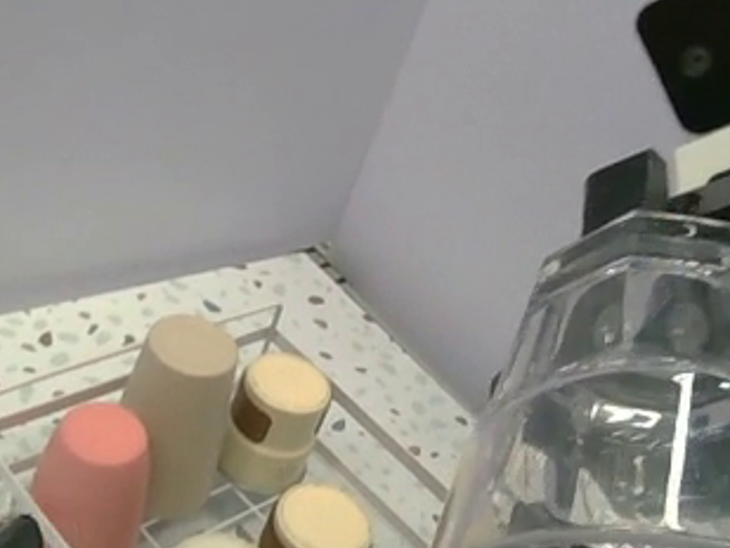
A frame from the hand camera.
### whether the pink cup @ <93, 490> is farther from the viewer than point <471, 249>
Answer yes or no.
No.

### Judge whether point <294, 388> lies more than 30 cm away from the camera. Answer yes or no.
Yes.

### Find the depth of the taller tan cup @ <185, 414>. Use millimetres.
585 mm.

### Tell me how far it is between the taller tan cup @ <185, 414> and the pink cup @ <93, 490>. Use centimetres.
8.4 cm.

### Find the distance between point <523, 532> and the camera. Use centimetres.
10.9 cm.

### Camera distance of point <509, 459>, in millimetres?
121 mm.

